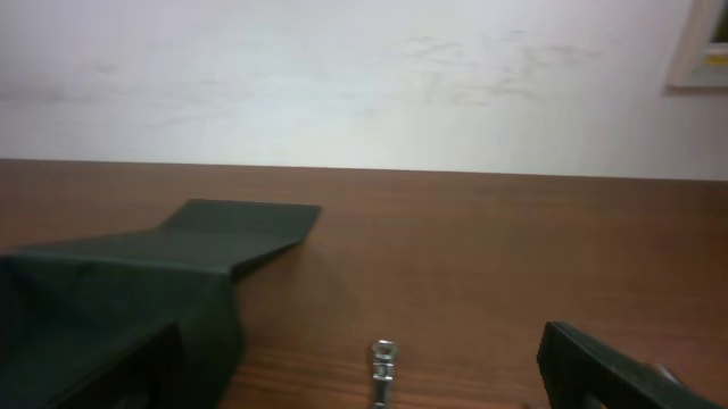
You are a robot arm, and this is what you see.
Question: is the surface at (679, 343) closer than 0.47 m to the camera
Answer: yes

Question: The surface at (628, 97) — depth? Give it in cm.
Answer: 52.9 cm

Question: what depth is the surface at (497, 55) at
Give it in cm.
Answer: 53.3 cm

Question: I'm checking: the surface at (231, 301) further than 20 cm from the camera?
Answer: yes

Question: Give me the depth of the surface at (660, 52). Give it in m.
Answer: 0.499 m

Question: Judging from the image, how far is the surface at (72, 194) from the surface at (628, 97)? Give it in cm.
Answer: 86.7 cm

